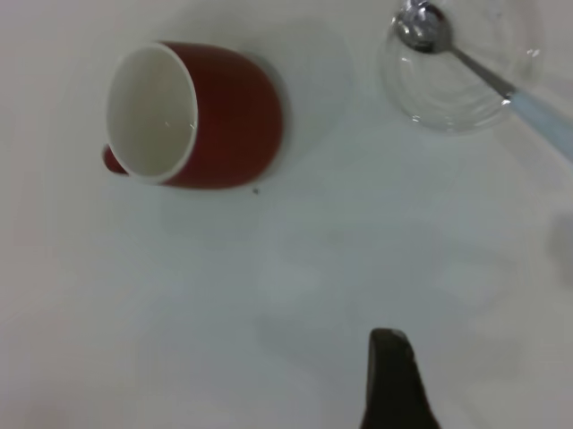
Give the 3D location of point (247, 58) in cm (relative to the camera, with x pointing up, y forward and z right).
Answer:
(11.2, 37.9, -2.4)

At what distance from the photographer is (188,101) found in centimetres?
33.1

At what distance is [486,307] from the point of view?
0.312 metres

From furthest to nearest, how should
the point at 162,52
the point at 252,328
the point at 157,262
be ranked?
the point at 157,262 > the point at 252,328 > the point at 162,52

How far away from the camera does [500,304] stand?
30.8cm

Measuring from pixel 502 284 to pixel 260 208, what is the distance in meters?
0.170

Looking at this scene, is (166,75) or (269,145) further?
(269,145)

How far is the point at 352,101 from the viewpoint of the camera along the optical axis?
34.8 centimetres

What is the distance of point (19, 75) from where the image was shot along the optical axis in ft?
1.770

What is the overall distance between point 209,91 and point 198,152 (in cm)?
3.6

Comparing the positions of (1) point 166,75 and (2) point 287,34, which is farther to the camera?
(2) point 287,34

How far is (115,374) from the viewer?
0.498 meters

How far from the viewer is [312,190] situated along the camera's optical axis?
36.9 cm

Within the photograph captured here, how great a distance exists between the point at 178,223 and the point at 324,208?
135 millimetres

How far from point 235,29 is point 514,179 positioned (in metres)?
0.219

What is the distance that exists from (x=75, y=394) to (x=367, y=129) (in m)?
0.391

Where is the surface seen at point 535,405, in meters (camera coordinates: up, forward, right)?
(-0.102, 0.302, 0.139)

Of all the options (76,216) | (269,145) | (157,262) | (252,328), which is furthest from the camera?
(76,216)

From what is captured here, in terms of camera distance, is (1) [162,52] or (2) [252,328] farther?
(2) [252,328]

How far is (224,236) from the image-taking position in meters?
0.414

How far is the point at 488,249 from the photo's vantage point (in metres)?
0.309

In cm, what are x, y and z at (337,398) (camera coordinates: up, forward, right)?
(-12.1, 37.1, 3.8)

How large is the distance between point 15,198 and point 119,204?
0.156m
